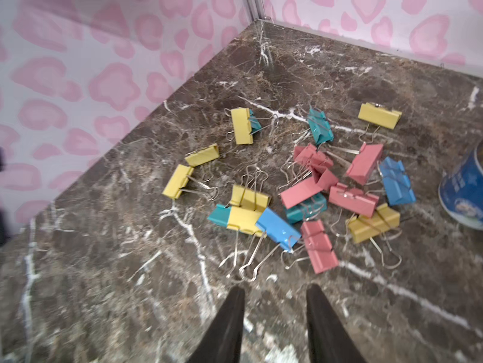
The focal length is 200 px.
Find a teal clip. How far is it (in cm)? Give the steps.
Position in the image: (313, 206)
Endpoints: (287, 218), (326, 199)
Apparent span = sqrt((326 - 287)^2 + (218 - 199)^2) = 43 px
Actual span: about 5.2 cm
Distance from the camera = focal length * actual span / apparent span = 200 * 5.2 / 43 = 24.2 cm
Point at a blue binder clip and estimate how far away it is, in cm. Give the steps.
Position in the image: (392, 170)
Endpoints: (384, 184), (408, 177)
Apparent span = sqrt((408 - 384)^2 + (184 - 177)^2) = 25 px
Actual span: about 3.0 cm
Distance from the camera = focal length * actual span / apparent span = 200 * 3.0 / 25 = 24.0 cm
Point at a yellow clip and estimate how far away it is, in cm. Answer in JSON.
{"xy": [374, 114], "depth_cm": 28.4}
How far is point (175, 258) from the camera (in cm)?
27.6
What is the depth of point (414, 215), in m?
0.229
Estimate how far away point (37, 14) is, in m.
0.311
